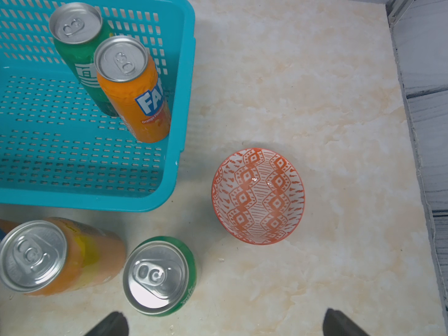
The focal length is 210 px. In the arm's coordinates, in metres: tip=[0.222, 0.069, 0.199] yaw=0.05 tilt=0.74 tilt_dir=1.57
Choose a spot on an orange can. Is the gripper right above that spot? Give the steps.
Orange can: pixel (129, 79)
Going straight down, the gripper lands at: (220, 278)
Offset right in the picture ≈ -0.098 m
Offset up in the picture ≈ 0.185 m
Picture right, in the arm's axes = (cos(yaw), sin(yaw)) = (cos(0.05), sin(0.05)) = (0.999, 0.050)
Picture up, in the arm's axes = (-sin(yaw), cos(yaw)) = (-0.050, 0.999)
Move = offset right * picture right + offset up * picture up = -0.098 * (0.999, 0.050) + 0.185 * (-0.050, 0.999) = (-0.107, 0.180) m
Goal = tip + move = (0.222, 0.069) + (-0.107, 0.180) = (0.115, 0.249) m
Length of the move = sqrt((-0.107)^2 + 0.180^2) = 0.209 m
Lined up (within 0.02 m)? 0.209 >= 0.02, so no
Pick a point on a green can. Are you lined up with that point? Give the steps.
Green can: pixel (159, 268)
Going straight down, the gripper lands at: (220, 278)
Offset right in the picture ≈ -0.053 m
Offset up in the picture ≈ 0.016 m
Picture right, in the arm's axes = (cos(yaw), sin(yaw)) = (cos(0.05), sin(0.05)) = (0.999, 0.050)
Picture up, in the arm's axes = (-sin(yaw), cos(yaw)) = (-0.050, 0.999)
Move = offset right * picture right + offset up * picture up = -0.053 * (0.999, 0.050) + 0.016 * (-0.050, 0.999) = (-0.054, 0.013) m
Goal = tip + move = (0.222, 0.069) + (-0.054, 0.013) = (0.168, 0.082) m
Length of the move = sqrt((-0.054)^2 + 0.013^2) = 0.056 m
Lined up (within 0.02 m)? 0.056 >= 0.02, so no
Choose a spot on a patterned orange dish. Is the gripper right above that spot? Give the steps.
Patterned orange dish: pixel (258, 190)
Going straight down, the gripper lands at: (220, 278)
Offset right in the picture ≈ 0.052 m
Offset up in the picture ≈ 0.114 m
Picture right, in the arm's axes = (cos(yaw), sin(yaw)) = (cos(0.05), sin(0.05)) = (0.999, 0.050)
Picture up, in the arm's axes = (-sin(yaw), cos(yaw)) = (-0.050, 0.999)
Move = offset right * picture right + offset up * picture up = 0.052 * (0.999, 0.050) + 0.114 * (-0.050, 0.999) = (0.046, 0.116) m
Goal = tip + move = (0.222, 0.069) + (0.046, 0.116) = (0.268, 0.185) m
Length of the move = sqrt(0.046^2 + 0.116^2) = 0.125 m
Lined up (within 0.02 m)? 0.125 >= 0.02, so no
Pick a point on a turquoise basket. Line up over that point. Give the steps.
Turquoise basket: pixel (28, 145)
Going straight down, the gripper lands at: (220, 278)
Offset right in the picture ≈ -0.285 m
Offset up in the picture ≈ 0.171 m
Picture right, in the arm's axes = (cos(yaw), sin(yaw)) = (cos(0.05), sin(0.05)) = (0.999, 0.050)
Picture up, in the arm's axes = (-sin(yaw), cos(yaw)) = (-0.050, 0.999)
Move = offset right * picture right + offset up * picture up = -0.285 * (0.999, 0.050) + 0.171 * (-0.050, 0.999) = (-0.293, 0.157) m
Goal = tip + move = (0.222, 0.069) + (-0.293, 0.157) = (-0.071, 0.226) m
Length of the move = sqrt((-0.293)^2 + 0.157^2) = 0.332 m
Already lined up (within 0.02 m)? 0.332 >= 0.02, so no
